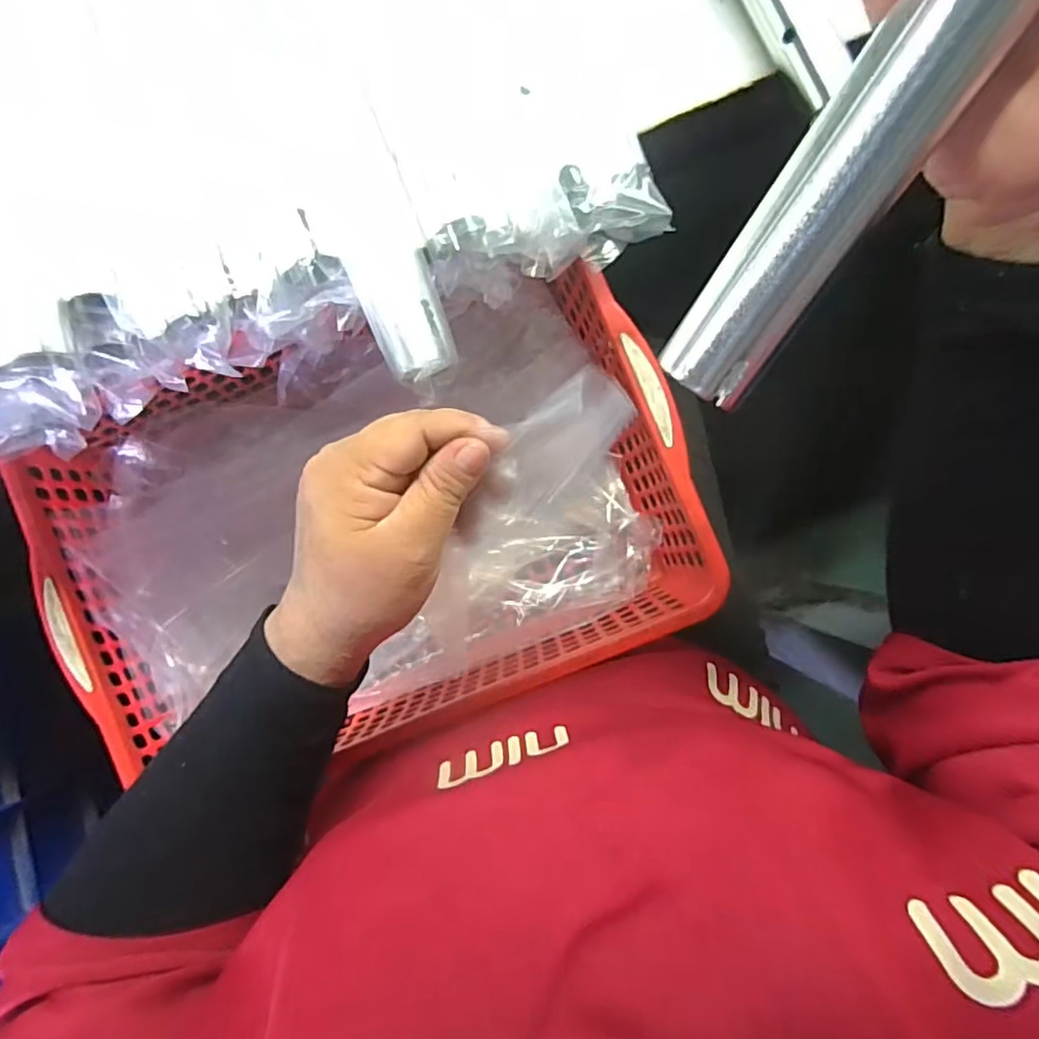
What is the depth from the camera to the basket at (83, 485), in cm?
39.7
